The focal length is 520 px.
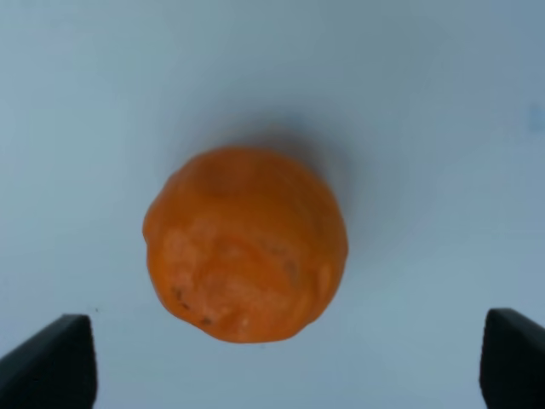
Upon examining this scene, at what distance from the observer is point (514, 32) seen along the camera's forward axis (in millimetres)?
191

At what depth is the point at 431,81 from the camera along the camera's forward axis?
20.0cm

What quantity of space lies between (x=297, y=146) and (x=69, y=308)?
0.14 meters

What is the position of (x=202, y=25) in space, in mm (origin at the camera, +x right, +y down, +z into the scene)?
(-27, -67, 195)

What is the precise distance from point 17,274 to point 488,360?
0.21 meters

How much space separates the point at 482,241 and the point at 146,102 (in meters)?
0.15

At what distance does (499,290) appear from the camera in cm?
23.9

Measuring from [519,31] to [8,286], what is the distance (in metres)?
0.25

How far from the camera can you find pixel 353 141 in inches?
8.33

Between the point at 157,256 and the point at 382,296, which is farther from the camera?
the point at 382,296

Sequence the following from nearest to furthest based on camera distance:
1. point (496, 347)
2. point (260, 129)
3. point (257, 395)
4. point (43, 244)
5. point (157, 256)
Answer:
point (496, 347) < point (157, 256) < point (260, 129) < point (43, 244) < point (257, 395)

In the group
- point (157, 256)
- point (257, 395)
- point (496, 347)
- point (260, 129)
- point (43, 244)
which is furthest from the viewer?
point (257, 395)

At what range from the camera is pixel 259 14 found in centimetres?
19.3

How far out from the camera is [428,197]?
0.723ft

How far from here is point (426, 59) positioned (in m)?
0.20

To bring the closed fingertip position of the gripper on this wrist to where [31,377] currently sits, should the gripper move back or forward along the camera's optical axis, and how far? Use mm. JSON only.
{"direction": "back", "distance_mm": 37}

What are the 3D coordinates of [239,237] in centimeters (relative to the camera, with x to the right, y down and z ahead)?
(-1.1, 1.0, 16.6)

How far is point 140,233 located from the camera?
0.23 meters

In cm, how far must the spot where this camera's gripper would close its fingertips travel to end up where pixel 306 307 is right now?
5.2

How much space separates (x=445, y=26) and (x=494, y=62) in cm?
2.3

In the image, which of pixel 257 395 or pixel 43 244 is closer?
pixel 43 244

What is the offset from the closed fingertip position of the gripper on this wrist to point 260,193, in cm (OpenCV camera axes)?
(-0.7, -3.4, 5.5)

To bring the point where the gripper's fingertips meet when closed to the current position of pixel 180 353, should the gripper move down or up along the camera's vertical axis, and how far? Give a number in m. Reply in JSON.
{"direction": "down", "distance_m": 0.045}

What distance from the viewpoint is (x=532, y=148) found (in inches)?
8.24

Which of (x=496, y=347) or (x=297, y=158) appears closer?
(x=496, y=347)

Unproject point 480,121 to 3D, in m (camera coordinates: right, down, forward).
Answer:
(0.081, -0.033, 0.206)

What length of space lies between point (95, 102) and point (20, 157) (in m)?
0.04
